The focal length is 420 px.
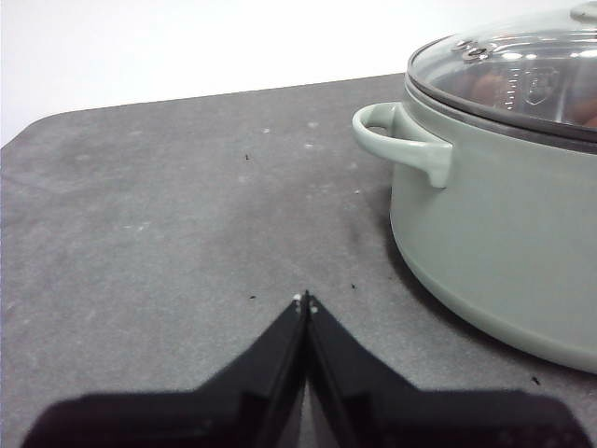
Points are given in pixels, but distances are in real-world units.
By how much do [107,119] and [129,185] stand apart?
0.257m

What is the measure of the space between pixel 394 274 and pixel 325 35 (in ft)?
1.773

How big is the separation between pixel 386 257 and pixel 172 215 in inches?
8.31

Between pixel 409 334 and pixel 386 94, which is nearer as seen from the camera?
pixel 409 334

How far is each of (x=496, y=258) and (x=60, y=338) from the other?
27.8 centimetres

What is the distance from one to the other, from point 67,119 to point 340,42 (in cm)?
46.7

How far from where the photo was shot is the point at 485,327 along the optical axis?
0.243 m

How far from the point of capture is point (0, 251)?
381 millimetres

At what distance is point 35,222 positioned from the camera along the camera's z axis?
41.8 cm

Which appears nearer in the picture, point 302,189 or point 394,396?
point 394,396

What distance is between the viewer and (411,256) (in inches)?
10.88

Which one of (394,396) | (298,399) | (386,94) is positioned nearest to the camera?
(394,396)

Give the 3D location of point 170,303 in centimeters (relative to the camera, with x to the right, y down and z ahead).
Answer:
(-9.8, 5.7, 30.7)

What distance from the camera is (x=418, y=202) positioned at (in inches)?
9.90

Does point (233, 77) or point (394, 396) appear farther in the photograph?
point (233, 77)

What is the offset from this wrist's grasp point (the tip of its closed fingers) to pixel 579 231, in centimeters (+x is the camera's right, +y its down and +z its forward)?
(11.3, -2.7, 5.4)

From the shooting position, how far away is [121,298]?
1.037ft

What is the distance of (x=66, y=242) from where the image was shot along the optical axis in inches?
15.14

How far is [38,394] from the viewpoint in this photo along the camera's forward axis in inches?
9.90

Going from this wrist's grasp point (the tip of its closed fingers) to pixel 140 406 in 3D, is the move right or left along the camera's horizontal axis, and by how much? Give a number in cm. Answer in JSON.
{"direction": "left", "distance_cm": 2.2}

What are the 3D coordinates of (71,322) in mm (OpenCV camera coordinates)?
(-164, 69, 299)

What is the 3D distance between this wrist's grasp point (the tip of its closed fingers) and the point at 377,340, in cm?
15.4

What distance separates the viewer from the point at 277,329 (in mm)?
104

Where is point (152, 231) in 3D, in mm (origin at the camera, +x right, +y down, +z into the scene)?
(-140, 7, 389)

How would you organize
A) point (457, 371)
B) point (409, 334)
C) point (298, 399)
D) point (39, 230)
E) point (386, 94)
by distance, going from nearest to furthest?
point (298, 399)
point (457, 371)
point (409, 334)
point (39, 230)
point (386, 94)

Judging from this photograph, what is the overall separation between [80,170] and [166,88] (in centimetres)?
27.4

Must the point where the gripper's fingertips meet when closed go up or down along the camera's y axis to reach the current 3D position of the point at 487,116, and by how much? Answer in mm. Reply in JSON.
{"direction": "up", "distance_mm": 78}
